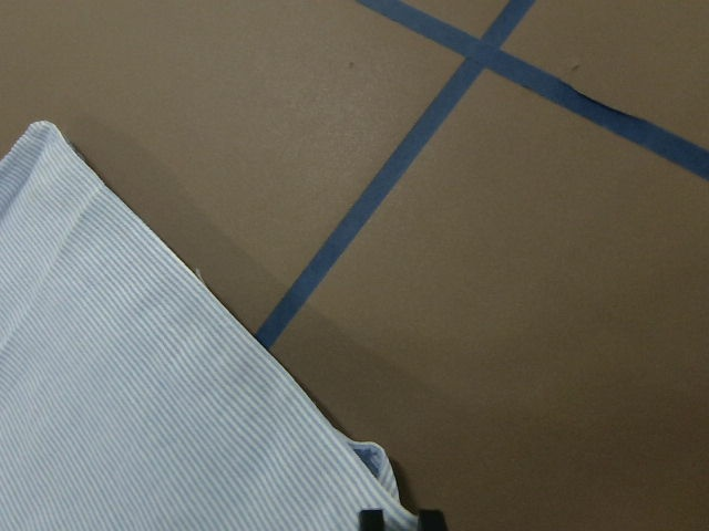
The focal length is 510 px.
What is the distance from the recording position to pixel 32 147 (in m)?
0.295

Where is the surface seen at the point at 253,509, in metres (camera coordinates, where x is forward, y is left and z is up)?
(0.203, 0.041, -0.097)

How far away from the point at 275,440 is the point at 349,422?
0.031 meters

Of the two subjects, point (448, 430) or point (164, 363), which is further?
point (164, 363)

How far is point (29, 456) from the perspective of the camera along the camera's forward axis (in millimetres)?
247

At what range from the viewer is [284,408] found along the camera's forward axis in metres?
0.209

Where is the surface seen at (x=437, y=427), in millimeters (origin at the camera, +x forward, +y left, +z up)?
(195, -31, -62)

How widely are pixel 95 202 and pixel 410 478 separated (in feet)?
0.669

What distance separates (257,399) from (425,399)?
70 millimetres

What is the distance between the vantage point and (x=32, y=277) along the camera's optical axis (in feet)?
0.907

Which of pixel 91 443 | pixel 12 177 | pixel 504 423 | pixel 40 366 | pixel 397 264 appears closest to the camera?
pixel 504 423

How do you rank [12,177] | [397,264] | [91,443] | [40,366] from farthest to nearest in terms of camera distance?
[12,177] → [40,366] → [91,443] → [397,264]

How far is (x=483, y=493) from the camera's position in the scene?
0.184 meters

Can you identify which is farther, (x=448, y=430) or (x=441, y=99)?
(x=441, y=99)

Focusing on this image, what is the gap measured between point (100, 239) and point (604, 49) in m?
0.249

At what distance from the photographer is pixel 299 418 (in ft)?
0.675

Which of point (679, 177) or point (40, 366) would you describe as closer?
point (679, 177)

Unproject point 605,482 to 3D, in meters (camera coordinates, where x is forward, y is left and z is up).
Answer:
(0.173, -0.085, -0.074)

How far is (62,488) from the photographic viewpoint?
23.6cm

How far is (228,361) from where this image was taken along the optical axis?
0.223 meters

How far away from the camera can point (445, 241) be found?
0.212m

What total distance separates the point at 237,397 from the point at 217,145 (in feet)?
0.418

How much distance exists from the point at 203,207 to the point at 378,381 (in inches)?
4.87
